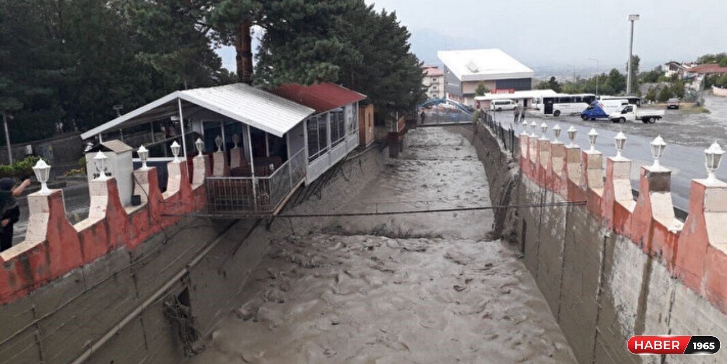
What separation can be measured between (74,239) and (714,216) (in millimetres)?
8737

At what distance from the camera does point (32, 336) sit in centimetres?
663

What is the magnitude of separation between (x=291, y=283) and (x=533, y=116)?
126 ft

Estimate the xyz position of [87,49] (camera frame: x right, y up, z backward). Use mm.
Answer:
(-16368, 7838, -29422)

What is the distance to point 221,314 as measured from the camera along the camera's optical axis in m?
12.2

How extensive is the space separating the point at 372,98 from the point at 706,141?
18176 millimetres

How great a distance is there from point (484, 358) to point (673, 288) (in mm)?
4754

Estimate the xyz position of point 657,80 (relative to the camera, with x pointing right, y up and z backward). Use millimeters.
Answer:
(47381, 16311, -79750)

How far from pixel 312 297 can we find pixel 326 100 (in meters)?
8.39

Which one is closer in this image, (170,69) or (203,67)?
(170,69)

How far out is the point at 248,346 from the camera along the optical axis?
1098 centimetres

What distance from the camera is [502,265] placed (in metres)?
15.0

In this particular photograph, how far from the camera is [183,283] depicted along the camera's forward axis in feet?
34.9

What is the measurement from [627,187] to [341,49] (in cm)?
1171

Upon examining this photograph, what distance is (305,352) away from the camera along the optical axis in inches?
423

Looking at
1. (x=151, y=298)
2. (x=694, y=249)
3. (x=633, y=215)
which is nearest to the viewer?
(x=694, y=249)

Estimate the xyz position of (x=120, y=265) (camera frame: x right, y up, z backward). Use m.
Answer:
(-4.23, -1.46, -8.63)

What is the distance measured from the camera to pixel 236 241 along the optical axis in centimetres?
1367

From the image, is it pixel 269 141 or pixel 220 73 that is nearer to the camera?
pixel 269 141

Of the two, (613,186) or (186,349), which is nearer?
(613,186)

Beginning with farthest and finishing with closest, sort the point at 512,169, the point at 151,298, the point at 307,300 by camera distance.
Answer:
the point at 512,169 → the point at 307,300 → the point at 151,298

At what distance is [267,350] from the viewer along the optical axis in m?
10.9

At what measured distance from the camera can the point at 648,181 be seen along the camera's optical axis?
24.0ft
